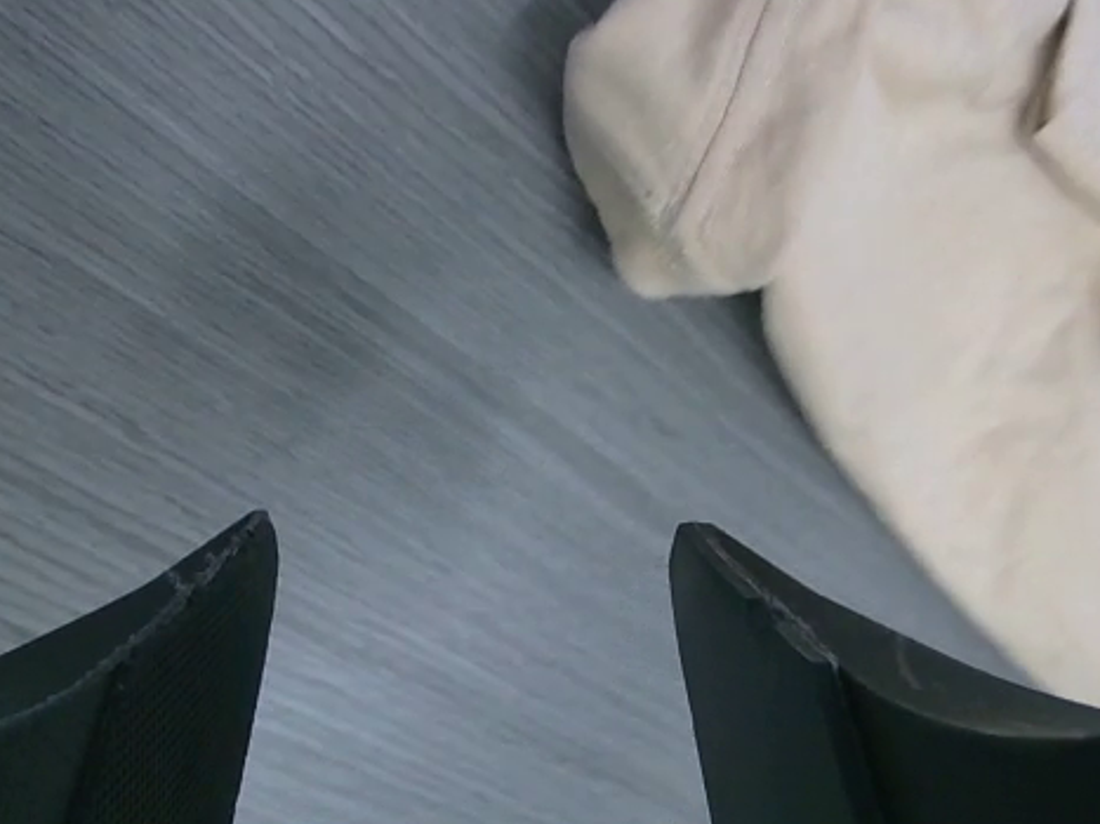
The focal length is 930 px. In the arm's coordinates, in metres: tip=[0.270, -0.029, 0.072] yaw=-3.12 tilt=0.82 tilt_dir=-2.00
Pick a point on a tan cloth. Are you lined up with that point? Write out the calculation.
Tan cloth: pixel (832, 107)
Going straight down, the gripper lands at: (367, 474)
Error right in the picture: about 0.080 m
Error up in the picture: about 0.076 m
Picture right, in the arm's axes = (cos(yaw), sin(yaw)) = (cos(-3.12), sin(-3.12)) = (-1.000, -0.022)
Picture up, in the arm's axes = (-sin(yaw), cos(yaw)) = (0.022, -1.000)
Move = error right * picture right + error up * picture up = 0.080 * (-1.000, -0.022) + 0.076 * (0.022, -1.000) = (-0.078, -0.078) m
New position = tip + move = (0.270, -0.029) + (-0.078, -0.078) = (0.192, -0.107) m
Distance to move = sqrt((-0.078)^2 + (-0.078)^2) = 0.110 m
Lined up (within 0.02 m)? 0.110 >= 0.02, so no
